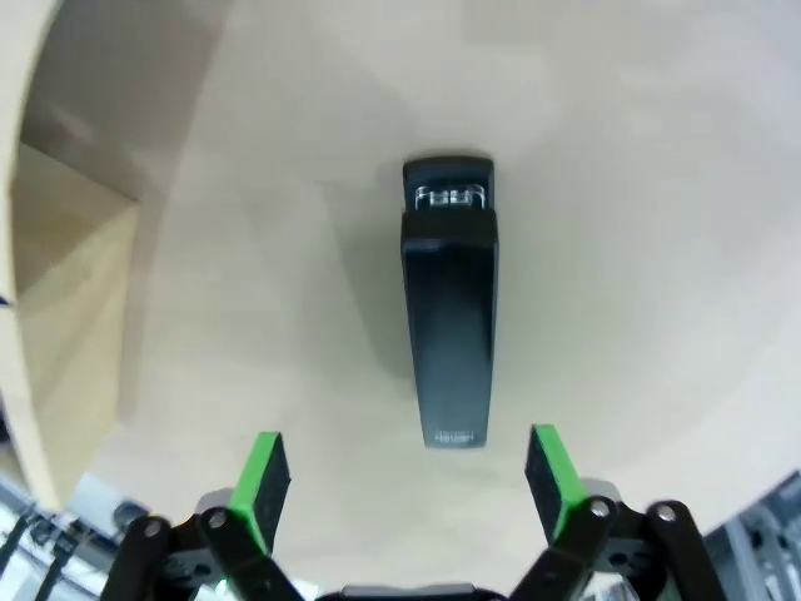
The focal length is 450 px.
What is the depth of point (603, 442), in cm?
22.7
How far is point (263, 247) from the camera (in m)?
0.183
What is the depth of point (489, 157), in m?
0.153
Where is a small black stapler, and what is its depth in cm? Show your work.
Position in the image: (448, 313)
Opposite edges: (406, 301), (496, 301)
Apparent size = 496 - 406 = 90 px
True size ≈ 2.7 cm
Distance = focal length · true size / apparent size = 450 · 2.7 / 90 = 13.5 cm
